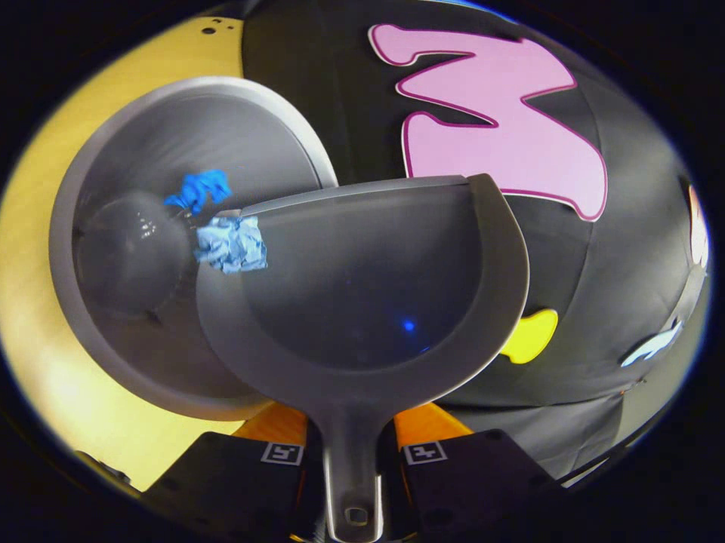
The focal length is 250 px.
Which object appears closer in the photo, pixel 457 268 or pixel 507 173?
pixel 457 268

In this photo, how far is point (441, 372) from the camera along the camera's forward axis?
12.5 cm

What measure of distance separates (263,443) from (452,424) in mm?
83

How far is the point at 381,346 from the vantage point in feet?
0.51

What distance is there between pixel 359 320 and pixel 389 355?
34 mm

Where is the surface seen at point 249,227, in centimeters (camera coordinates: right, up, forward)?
(-8.4, 3.8, 16.5)

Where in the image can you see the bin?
(88,317)

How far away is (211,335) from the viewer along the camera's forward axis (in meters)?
0.12

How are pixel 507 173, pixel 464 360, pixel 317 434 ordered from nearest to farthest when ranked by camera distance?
pixel 317 434 → pixel 464 360 → pixel 507 173

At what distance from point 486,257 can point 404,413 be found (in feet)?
0.41

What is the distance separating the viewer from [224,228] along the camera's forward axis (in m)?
0.15

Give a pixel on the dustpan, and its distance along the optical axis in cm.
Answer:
[360,294], 16.6 cm

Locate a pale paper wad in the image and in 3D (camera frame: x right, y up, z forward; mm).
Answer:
(232,243), at (-94, 24, 156)

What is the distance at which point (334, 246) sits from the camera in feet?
0.56

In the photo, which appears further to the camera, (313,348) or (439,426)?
(313,348)

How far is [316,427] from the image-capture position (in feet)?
0.29

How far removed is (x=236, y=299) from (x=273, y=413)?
101 millimetres

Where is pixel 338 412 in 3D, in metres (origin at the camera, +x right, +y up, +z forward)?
(-0.011, -0.085, 0.107)

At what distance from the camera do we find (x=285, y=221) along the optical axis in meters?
0.17

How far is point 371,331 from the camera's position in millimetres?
159
